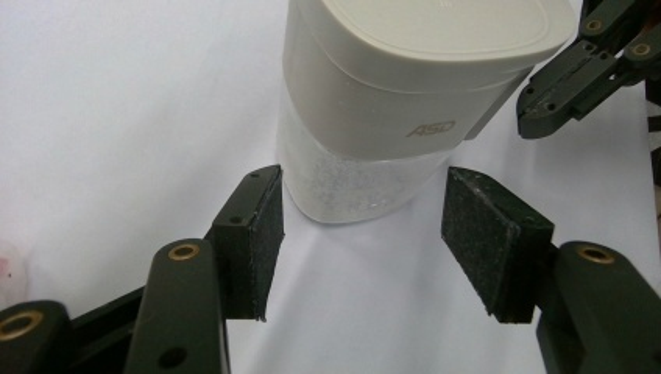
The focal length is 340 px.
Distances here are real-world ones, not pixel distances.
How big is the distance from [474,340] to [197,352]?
0.525ft

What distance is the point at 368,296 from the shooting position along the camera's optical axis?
169 millimetres

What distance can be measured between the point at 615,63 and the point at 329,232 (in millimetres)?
147

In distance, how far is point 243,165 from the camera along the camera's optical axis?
190 millimetres

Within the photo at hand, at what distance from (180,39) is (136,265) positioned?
152 millimetres

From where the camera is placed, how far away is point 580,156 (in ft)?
0.798

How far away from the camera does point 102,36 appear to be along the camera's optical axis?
0.215 m

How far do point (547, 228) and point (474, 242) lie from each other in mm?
20

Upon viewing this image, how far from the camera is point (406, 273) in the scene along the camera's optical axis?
17.8cm

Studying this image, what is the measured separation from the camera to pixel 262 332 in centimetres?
15.2

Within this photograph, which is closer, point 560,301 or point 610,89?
point 560,301

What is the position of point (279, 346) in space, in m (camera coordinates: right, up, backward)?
(-0.023, -0.071, -0.151)

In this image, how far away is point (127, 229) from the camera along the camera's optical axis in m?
0.162

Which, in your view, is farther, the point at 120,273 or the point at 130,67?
the point at 130,67

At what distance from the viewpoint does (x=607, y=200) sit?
0.229 m

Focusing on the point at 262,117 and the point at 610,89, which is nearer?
the point at 610,89

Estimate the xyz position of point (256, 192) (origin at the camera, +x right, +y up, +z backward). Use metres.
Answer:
(-0.020, -0.001, -0.089)
